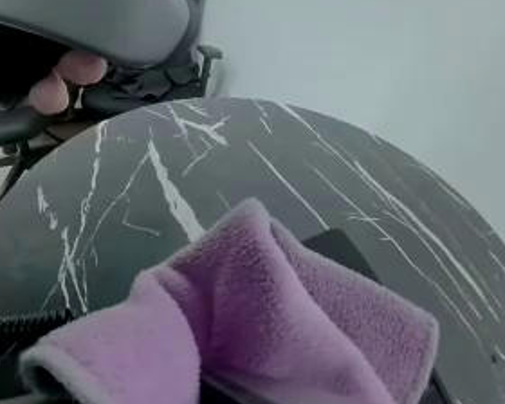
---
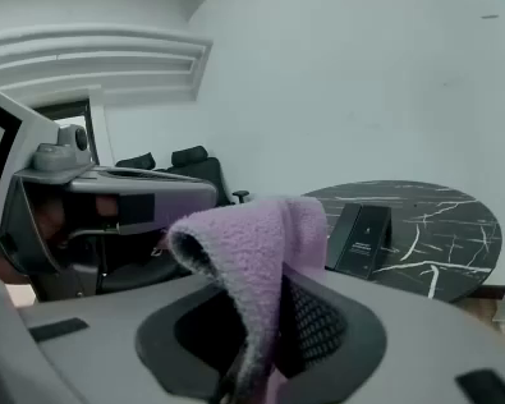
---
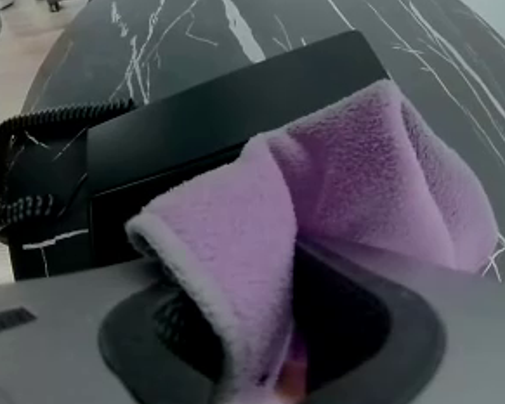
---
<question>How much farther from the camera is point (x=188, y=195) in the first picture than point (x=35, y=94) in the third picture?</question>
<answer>9.1 cm</answer>
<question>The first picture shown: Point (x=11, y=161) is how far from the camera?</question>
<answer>96.7 cm</answer>
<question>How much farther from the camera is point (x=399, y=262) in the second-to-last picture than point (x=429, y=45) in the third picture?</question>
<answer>8.5 cm</answer>
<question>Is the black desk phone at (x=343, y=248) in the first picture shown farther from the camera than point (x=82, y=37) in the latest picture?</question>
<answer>No</answer>
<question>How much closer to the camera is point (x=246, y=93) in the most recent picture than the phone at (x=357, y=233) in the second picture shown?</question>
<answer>27.4 cm</answer>
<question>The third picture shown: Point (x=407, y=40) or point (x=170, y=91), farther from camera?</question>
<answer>Point (x=407, y=40)</answer>
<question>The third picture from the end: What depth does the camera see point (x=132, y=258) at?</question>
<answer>20.2 cm</answer>
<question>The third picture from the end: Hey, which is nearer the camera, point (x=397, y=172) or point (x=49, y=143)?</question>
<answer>Point (x=397, y=172)</answer>
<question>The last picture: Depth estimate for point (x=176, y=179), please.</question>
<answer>14.4 cm</answer>
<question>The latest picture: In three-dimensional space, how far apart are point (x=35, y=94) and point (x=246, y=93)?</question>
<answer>20.1 cm</answer>
